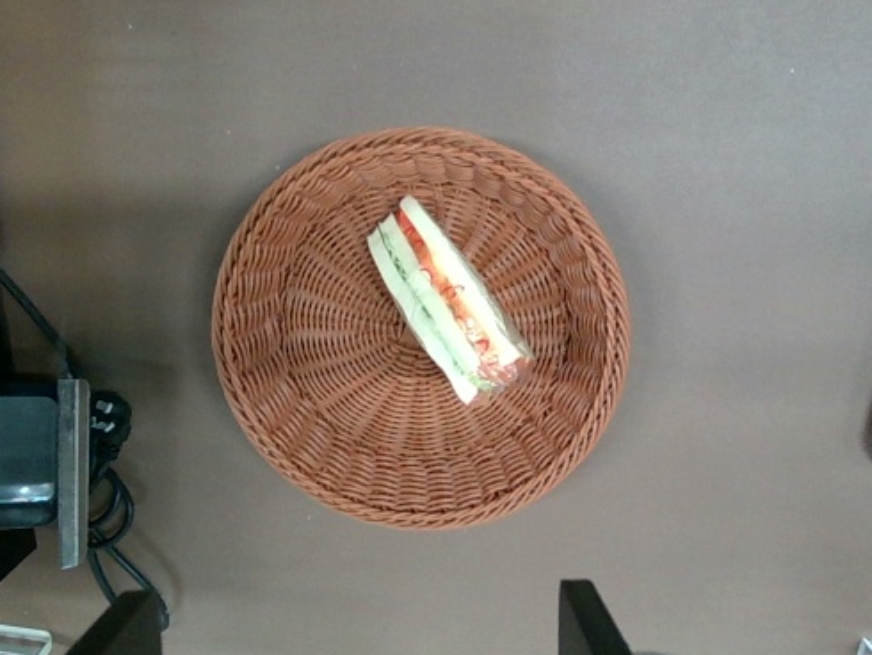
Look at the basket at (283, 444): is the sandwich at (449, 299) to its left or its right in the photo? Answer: Right.
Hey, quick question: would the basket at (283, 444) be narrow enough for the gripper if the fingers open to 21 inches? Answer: Yep.
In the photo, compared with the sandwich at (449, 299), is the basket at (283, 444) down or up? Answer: Down.
